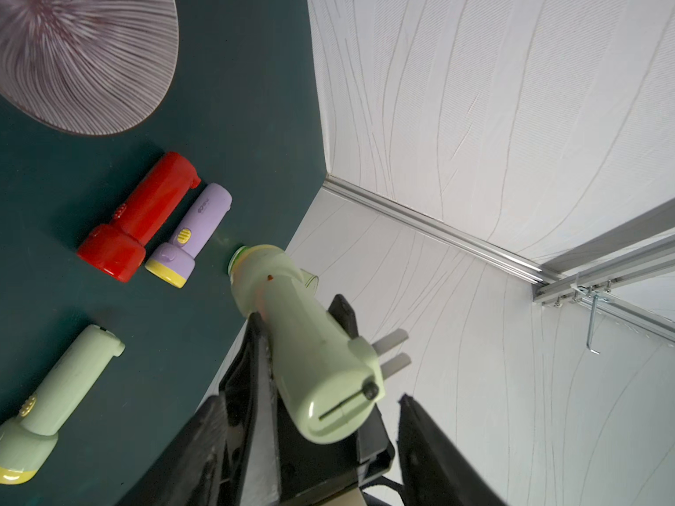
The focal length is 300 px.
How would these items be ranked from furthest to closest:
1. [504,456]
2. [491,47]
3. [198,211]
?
[504,456] → [491,47] → [198,211]

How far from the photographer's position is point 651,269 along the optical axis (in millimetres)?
459

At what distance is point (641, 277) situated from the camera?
48.0 centimetres

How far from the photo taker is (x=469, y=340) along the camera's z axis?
0.683m

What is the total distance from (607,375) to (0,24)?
3.126 ft

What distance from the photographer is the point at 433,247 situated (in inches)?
29.71

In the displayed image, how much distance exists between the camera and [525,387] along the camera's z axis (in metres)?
0.650

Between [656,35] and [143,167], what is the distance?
491 millimetres

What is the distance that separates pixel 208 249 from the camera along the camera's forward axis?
415mm

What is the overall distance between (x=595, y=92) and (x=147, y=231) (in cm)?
49.7

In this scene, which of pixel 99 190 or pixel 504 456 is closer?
pixel 99 190

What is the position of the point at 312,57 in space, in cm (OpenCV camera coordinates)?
(-4.2, -29.4, 46.4)

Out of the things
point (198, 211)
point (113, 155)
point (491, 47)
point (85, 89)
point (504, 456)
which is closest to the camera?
point (85, 89)

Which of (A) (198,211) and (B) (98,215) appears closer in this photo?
(B) (98,215)

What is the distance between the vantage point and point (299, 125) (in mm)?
510

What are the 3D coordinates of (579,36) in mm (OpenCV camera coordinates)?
(246, -207, 318)

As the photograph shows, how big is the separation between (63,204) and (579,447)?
2.867 feet

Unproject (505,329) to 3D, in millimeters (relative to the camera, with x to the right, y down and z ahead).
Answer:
(365, 156, 689)

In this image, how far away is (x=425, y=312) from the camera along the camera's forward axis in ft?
2.311

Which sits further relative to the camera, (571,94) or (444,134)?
(444,134)

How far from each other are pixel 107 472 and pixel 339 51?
68.4 centimetres

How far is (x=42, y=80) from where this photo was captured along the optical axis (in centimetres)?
15.5

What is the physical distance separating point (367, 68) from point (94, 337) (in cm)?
48.9
